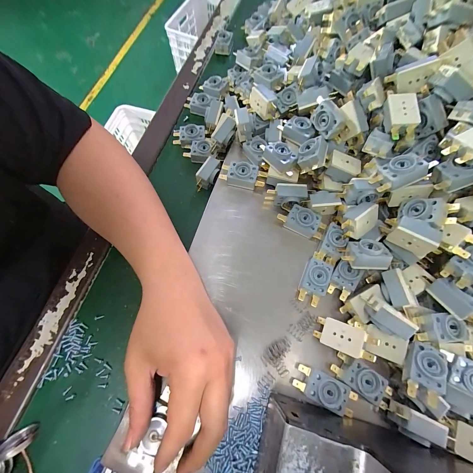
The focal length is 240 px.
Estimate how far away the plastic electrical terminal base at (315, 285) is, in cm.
26.8
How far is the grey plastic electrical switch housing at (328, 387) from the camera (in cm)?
22.9
